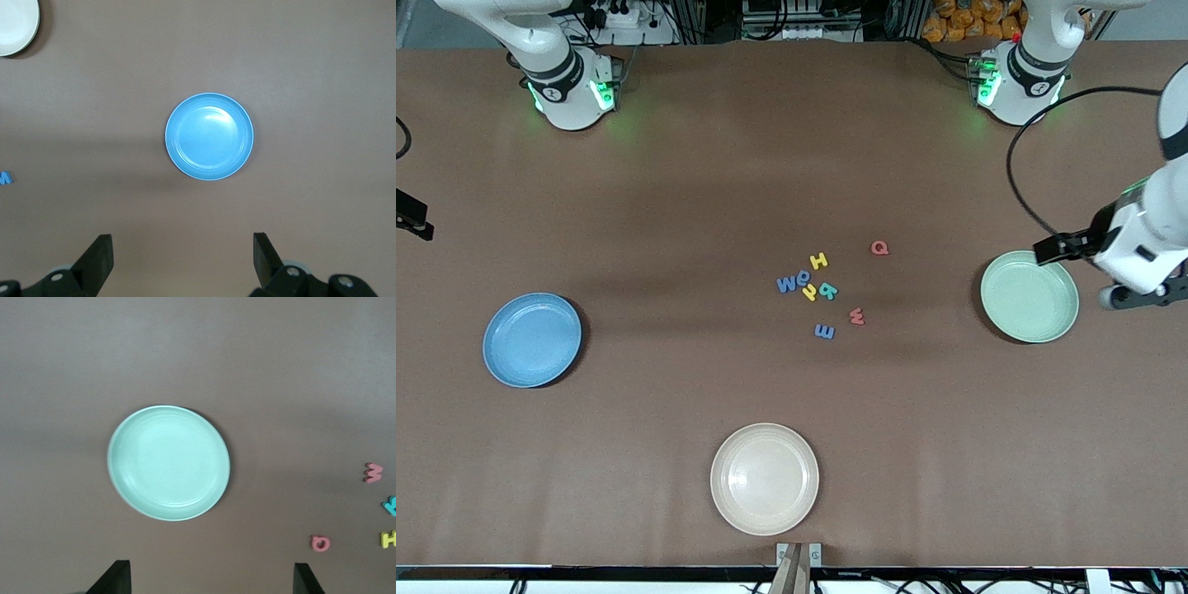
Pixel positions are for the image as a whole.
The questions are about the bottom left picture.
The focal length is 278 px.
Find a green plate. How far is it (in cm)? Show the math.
Position in the image: (168, 462)
Edges: (107, 463), (230, 463)
Size in the image = 230 − 107 = 123 px
True size ≈ 20.2 cm
Distance = focal length × true size ÷ size in the image = 278 × 20.2 ÷ 123 = 45.7 cm
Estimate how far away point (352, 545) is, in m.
0.535
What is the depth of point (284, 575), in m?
0.560
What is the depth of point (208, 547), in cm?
53.8
